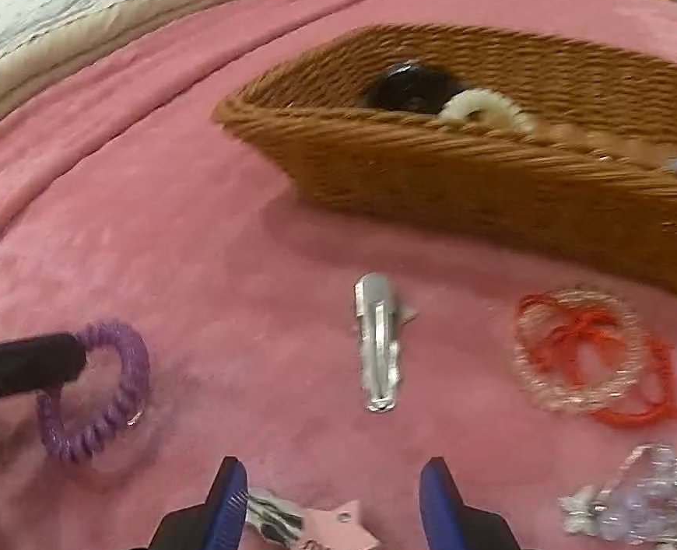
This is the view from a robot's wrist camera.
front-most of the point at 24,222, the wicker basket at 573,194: The wicker basket at 573,194
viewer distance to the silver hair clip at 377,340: 17cm
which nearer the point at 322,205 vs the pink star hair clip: The pink star hair clip
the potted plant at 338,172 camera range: No potted plant visible
